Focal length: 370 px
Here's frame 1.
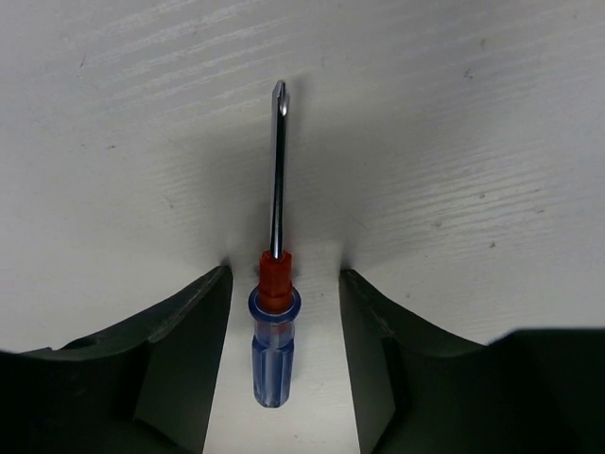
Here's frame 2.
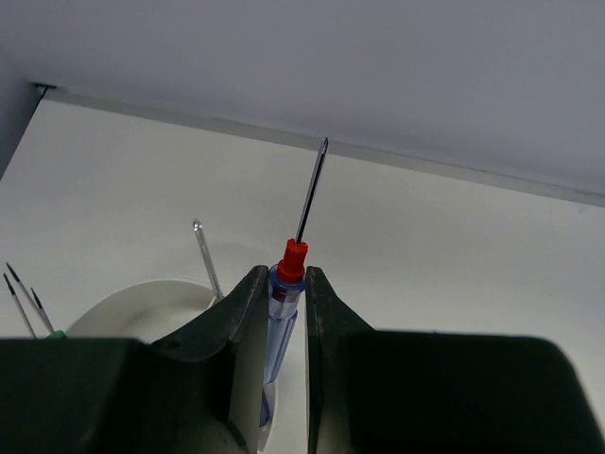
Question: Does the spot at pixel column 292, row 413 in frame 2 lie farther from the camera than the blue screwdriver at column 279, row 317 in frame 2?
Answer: yes

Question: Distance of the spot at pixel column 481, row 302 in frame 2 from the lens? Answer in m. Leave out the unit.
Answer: 0.354

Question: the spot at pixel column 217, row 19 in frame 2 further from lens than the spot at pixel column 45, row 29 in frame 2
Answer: no

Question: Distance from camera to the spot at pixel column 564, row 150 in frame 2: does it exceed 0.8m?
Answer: no

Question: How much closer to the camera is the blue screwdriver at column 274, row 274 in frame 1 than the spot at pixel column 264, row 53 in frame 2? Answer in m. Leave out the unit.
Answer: 0.192

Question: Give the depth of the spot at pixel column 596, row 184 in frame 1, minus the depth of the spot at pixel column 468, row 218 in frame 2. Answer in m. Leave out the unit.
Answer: -0.266

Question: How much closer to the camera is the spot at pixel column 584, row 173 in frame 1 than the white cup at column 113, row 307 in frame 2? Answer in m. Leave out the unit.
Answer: 0.143

